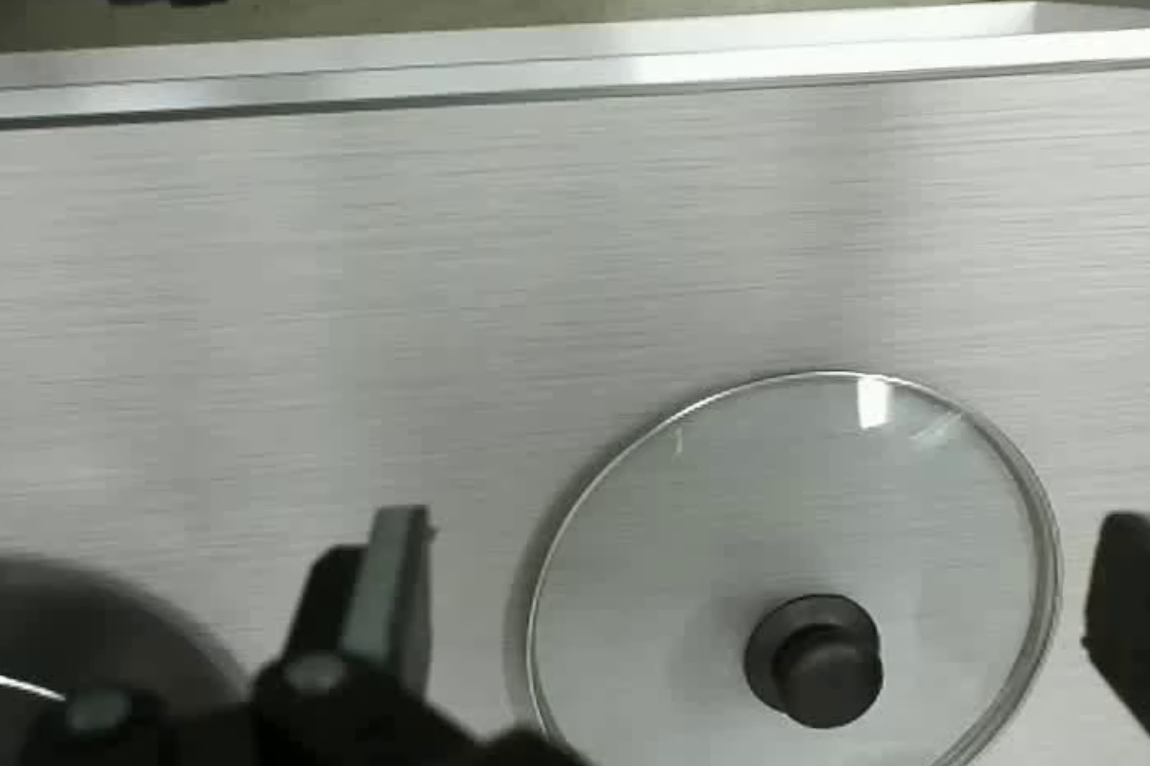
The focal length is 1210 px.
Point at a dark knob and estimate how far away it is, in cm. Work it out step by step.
Position in the image: (825, 664)
Edges: (744, 662), (882, 662)
Span in the image = 882 − 744 = 138 px
Actual span ≈ 5.7 cm
Depth = focal length × actual span / span in the image = 1210 × 5.7 / 138 = 50.0 cm
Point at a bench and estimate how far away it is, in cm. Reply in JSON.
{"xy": [494, 249], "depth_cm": 48.1}
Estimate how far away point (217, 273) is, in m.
0.471
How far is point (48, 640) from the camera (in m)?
0.433
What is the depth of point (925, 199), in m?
0.496
